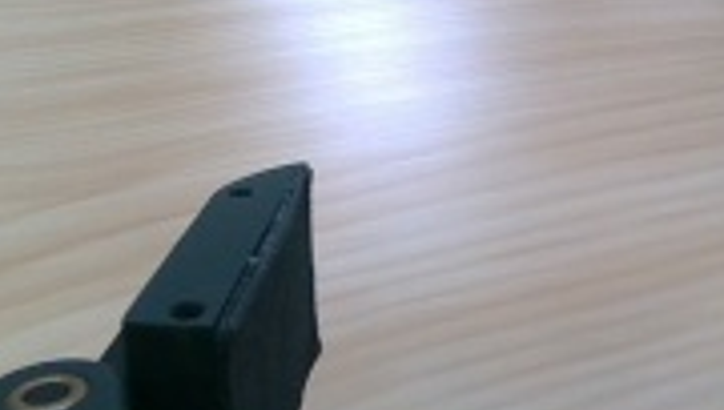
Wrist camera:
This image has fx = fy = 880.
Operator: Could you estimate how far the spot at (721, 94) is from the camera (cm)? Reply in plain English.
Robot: The depth of the spot at (721, 94) is 21.1 centimeters.
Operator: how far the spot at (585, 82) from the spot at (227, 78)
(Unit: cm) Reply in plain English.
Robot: The distance of the spot at (585, 82) from the spot at (227, 78) is about 9.0 centimeters.
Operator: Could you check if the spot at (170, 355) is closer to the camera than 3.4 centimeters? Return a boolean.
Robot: False
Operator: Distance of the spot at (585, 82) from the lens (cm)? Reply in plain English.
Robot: The distance from the camera to the spot at (585, 82) is 21.6 centimeters.
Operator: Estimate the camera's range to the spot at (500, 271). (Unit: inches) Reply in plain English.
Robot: From where the picture was taken, the spot at (500, 271) is about 6.7 inches away.
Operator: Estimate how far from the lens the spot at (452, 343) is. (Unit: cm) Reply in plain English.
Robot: Looking through the camera, the spot at (452, 343) is about 15.8 centimeters away.
